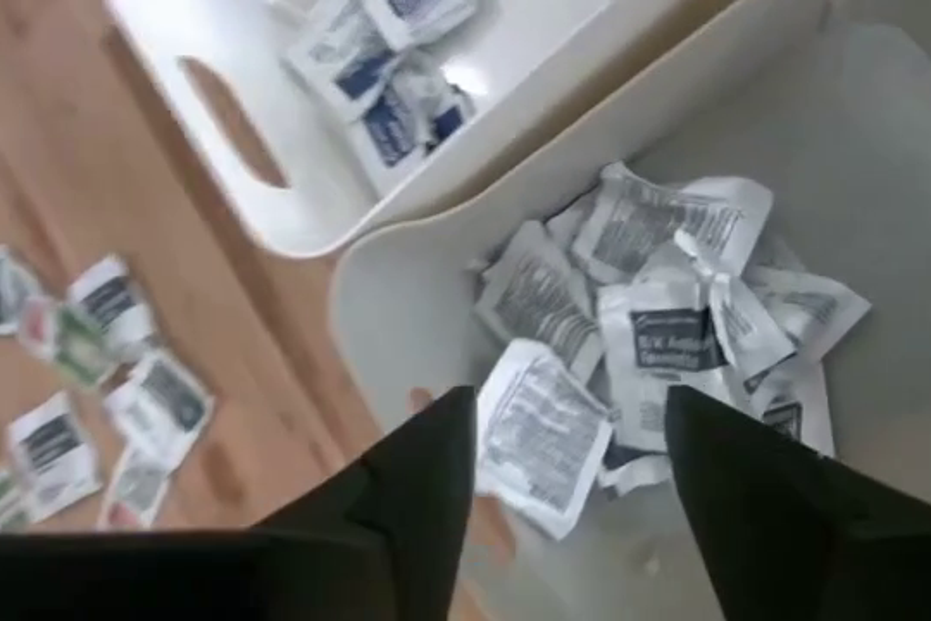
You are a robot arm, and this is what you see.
gripper-frame offset to the white tray at (x=568, y=40)?
a) left by 0.001 metres, down by 0.069 metres, forward by 0.050 metres
b) left by 0.001 metres, up by 0.069 metres, forward by 0.050 metres
b)
Which way is the white sachet at (x=716, y=209) from the gripper, left or right?
a) right
b) left
a)
displacement to the white packet at (x=543, y=428), fingertip origin, gripper axes
a) left by 0.005 metres, down by 0.043 metres, forward by 0.060 metres
b) left by 0.005 metres, up by 0.043 metres, forward by 0.060 metres
a)
In the hand cam, gripper up or down to aim squarely at the white sachet at (x=716, y=209)?
a) down
b) up
b)
